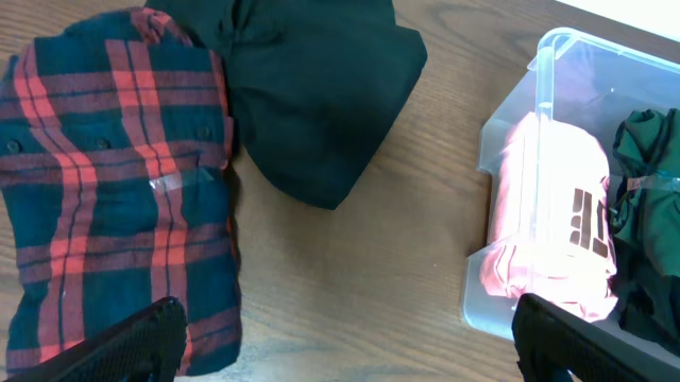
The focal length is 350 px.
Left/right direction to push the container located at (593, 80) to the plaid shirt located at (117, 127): left.
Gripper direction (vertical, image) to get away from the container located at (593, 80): down.
